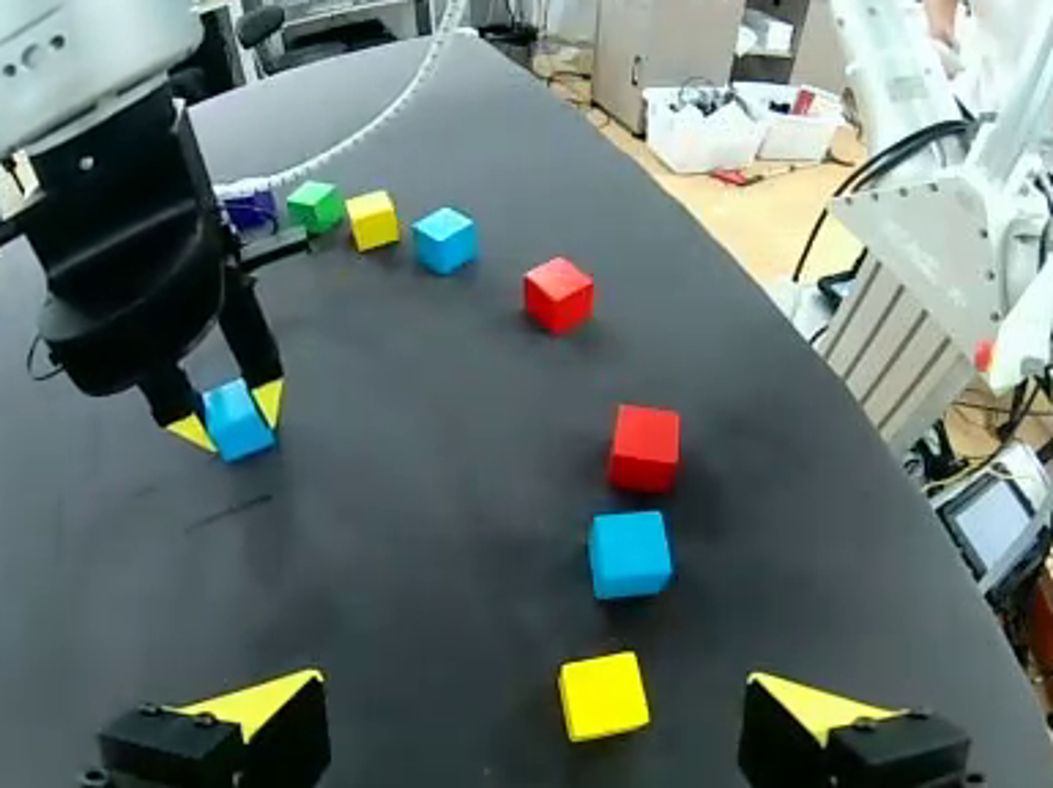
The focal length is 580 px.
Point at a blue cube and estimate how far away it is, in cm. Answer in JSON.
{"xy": [630, 548], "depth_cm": 24.4}
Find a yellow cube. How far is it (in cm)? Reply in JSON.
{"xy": [600, 690], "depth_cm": 21.4}
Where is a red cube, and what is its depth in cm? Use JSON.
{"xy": [556, 288], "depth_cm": 32.3}
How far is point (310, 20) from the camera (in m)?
1.792
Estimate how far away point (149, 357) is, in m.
0.154
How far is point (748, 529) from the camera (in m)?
0.282
